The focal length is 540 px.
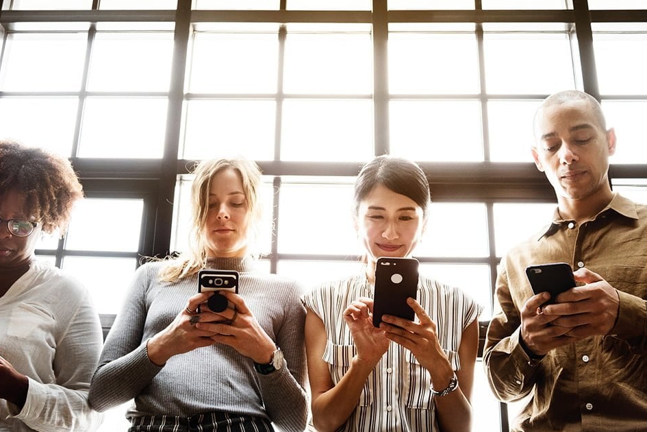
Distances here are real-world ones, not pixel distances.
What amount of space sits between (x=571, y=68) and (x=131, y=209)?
2197 mm

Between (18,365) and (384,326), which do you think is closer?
(384,326)

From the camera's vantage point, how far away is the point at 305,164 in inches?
95.7

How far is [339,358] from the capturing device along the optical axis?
1577 millimetres

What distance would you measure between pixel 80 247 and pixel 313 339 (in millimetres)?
1319

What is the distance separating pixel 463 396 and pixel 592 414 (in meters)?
0.34

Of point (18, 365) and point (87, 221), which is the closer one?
point (18, 365)

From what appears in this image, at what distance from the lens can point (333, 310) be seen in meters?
1.65

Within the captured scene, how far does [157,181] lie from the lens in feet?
7.89

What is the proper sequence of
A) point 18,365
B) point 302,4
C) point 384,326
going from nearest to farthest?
point 384,326
point 18,365
point 302,4

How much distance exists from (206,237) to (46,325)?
598 mm

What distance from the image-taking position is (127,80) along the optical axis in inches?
104

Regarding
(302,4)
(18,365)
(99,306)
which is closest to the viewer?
(18,365)

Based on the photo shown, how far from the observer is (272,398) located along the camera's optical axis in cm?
154

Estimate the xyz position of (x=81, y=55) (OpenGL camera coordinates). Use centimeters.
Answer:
(-124, 82, -270)

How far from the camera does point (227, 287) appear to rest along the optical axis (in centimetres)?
145

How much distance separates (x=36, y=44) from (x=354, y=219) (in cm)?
208

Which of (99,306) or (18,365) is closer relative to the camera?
(18,365)

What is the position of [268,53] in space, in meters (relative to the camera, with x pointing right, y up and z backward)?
(-0.28, 0.82, -2.68)

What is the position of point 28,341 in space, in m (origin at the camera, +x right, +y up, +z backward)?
(-0.95, -0.40, -1.71)

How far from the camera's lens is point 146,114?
8.50 ft

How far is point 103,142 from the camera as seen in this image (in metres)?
2.54

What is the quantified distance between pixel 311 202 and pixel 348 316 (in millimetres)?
1081
